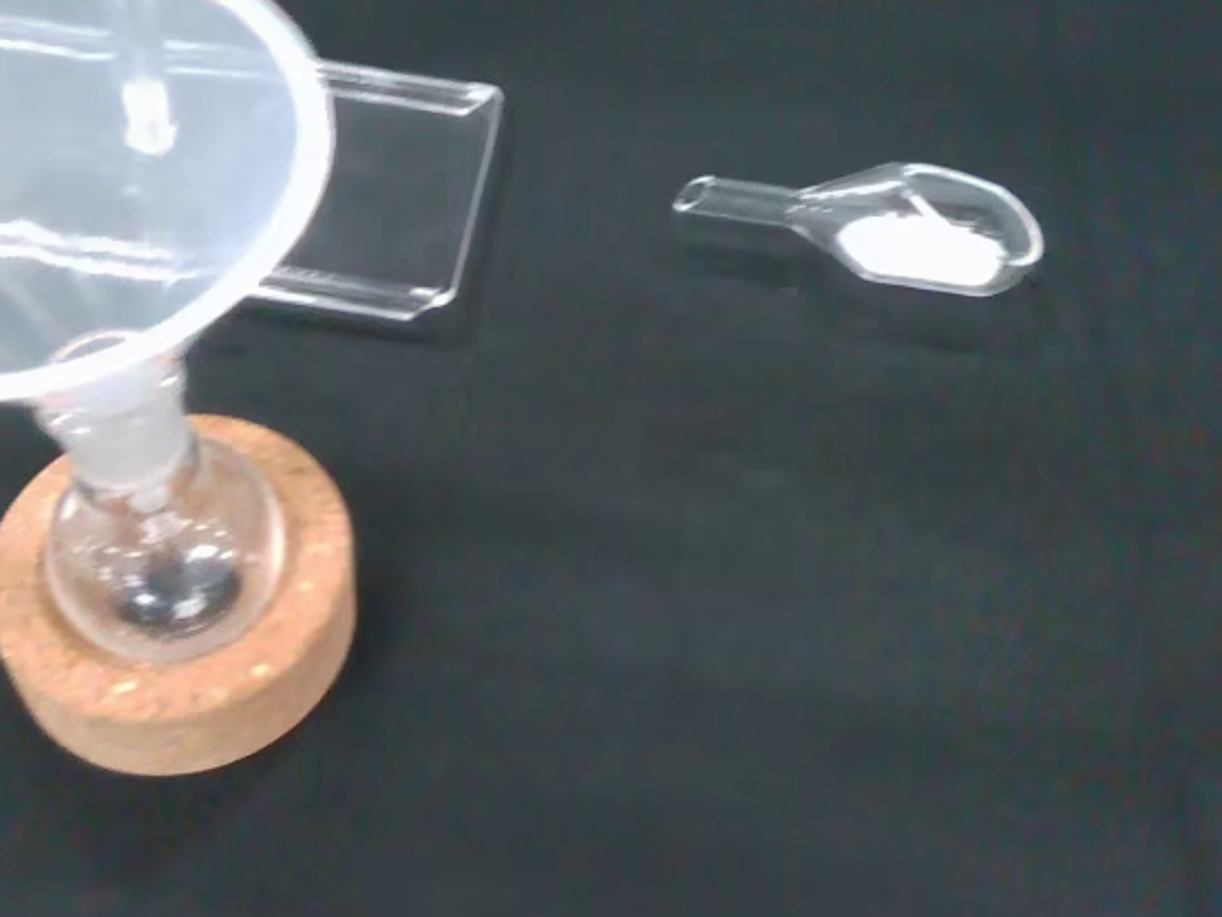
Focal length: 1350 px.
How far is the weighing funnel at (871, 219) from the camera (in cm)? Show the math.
True size: about 10.9 cm
Endpoints: (679, 192), (1044, 244)
Size in the image = sqrt((1044 - 679)^2 + (244 - 192)^2) = 369 px
Distance = focal length * true size / size in the image = 1350 * 10.9 / 369 = 39.9 cm
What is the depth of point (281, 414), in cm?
36.7
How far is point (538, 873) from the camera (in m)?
0.295
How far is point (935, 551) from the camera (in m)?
0.352
